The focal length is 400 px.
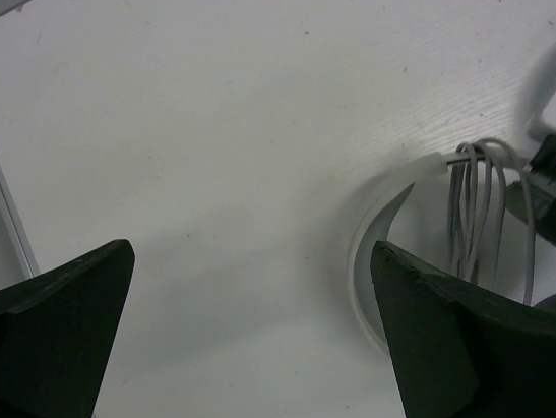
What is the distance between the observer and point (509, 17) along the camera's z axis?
14.55 inches

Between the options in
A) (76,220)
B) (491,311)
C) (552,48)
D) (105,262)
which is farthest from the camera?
(76,220)

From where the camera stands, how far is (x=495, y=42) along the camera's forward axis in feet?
1.220

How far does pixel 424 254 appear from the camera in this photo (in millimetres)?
387

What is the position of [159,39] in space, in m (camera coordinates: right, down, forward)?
(-0.125, -0.179, 0.411)

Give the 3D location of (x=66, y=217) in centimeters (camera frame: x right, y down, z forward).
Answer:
(-23.5, 0.9, 43.2)

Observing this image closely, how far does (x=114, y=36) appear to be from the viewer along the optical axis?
0.417 meters

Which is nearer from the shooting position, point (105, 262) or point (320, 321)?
point (105, 262)

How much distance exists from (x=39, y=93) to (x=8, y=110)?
43mm

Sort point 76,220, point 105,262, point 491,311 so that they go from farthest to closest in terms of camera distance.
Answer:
point 76,220 → point 105,262 → point 491,311

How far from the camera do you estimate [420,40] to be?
38.0 cm

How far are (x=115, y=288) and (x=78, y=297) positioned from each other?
27 mm

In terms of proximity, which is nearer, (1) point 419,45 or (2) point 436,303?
(2) point 436,303

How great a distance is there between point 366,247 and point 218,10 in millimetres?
282

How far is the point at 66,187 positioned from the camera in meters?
0.431

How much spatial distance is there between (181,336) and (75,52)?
0.329 m

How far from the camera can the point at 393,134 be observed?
386mm

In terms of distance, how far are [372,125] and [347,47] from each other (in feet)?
0.265

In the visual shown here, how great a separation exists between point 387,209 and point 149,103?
26.7cm

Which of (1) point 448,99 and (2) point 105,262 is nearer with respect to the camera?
(2) point 105,262

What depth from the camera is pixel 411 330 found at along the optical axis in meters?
0.110

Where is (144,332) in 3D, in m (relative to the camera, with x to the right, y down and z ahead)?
(-0.145, 0.133, 0.426)

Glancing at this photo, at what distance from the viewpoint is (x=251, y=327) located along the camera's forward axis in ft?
1.349
